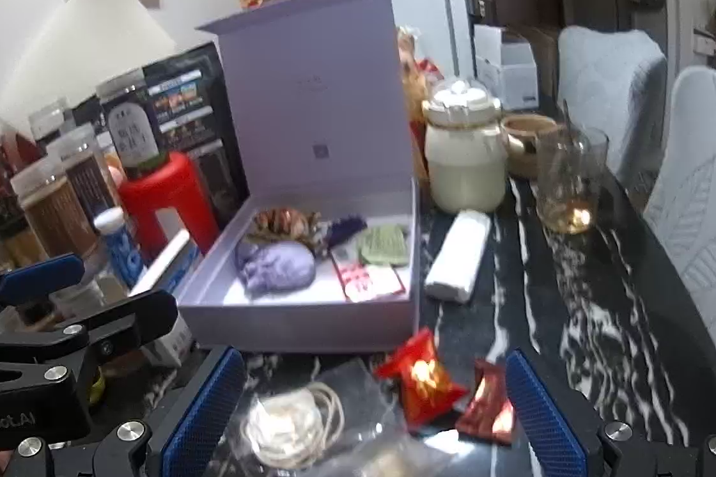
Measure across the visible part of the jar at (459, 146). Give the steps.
Physical span ≈ 9.2 cm
Edges: (425, 148), (504, 144)
Span in the image = √((504 − 425)² + (148 − 144)²) = 79 px
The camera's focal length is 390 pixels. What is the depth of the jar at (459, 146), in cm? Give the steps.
Distance = focal length × physical span ÷ span in the image = 390 × 9.2 ÷ 79 = 45.4 cm
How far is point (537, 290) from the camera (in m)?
0.35
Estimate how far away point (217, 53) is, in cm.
45.5
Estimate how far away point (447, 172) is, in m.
0.45
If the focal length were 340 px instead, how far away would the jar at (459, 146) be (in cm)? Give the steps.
Distance = focal length × physical span ÷ span in the image = 340 × 9.2 ÷ 79 = 39.6 cm
